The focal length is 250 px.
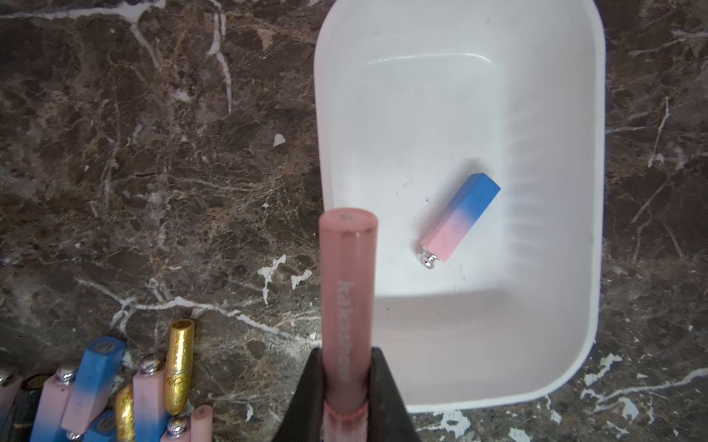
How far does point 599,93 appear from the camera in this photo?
14.1 cm

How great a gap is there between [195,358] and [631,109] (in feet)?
1.40

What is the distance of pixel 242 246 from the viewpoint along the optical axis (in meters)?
0.21

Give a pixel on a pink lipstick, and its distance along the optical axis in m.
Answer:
(347, 275), 0.065 m

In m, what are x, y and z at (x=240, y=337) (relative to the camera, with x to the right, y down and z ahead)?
(-0.093, 0.097, 0.219)

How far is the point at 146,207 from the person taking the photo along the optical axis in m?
0.21

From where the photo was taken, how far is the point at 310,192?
20.7 centimetres

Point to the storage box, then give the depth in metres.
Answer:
[600,192], 0.147 metres

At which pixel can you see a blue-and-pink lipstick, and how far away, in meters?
[460, 220], 0.190 meters

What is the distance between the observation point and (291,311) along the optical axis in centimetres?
21.8

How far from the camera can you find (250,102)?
20.0 centimetres

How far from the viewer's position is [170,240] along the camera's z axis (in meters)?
0.21

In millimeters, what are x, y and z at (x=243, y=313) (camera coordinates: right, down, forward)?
(-90, 76, 217)

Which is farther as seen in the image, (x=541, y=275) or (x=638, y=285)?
(x=638, y=285)

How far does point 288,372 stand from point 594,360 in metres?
0.28

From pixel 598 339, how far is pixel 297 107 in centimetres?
33.3

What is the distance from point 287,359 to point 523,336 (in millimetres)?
195

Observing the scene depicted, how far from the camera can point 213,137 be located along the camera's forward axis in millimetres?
202

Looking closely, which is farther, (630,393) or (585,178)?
(630,393)

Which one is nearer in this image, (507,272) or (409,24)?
(409,24)
